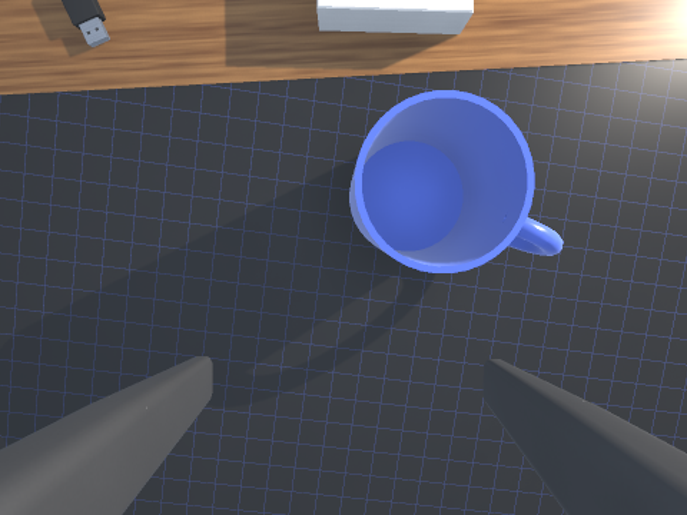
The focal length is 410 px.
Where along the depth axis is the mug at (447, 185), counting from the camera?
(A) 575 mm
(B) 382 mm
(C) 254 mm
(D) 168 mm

(C)

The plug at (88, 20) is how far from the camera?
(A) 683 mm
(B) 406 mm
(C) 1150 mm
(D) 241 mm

(D)

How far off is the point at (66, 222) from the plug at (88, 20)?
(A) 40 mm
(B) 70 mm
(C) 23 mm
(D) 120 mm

(D)

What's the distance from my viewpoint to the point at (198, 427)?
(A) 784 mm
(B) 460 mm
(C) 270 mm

(C)

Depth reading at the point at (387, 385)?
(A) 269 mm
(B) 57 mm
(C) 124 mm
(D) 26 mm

(A)

